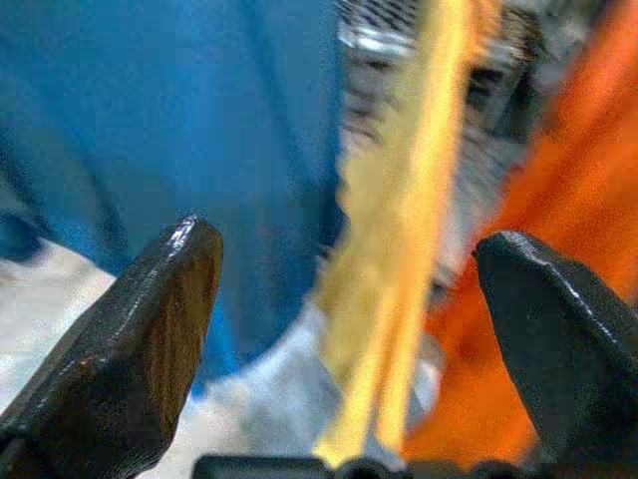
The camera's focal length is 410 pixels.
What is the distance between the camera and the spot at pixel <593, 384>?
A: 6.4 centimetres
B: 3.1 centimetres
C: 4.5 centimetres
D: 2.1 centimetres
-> A
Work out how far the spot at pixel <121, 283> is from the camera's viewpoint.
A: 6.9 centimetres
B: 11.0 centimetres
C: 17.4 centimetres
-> A
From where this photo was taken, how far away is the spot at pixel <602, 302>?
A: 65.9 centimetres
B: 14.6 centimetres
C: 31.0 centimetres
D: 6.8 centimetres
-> D
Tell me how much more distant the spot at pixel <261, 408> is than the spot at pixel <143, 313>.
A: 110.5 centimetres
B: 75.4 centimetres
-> B
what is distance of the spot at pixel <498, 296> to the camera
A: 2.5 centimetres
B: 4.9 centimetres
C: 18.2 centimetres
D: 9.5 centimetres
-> D
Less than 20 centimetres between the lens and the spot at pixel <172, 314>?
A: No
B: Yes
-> B
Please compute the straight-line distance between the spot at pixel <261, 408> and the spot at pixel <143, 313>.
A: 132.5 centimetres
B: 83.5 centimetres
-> B
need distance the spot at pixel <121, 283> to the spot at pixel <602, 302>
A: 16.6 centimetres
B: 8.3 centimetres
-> B
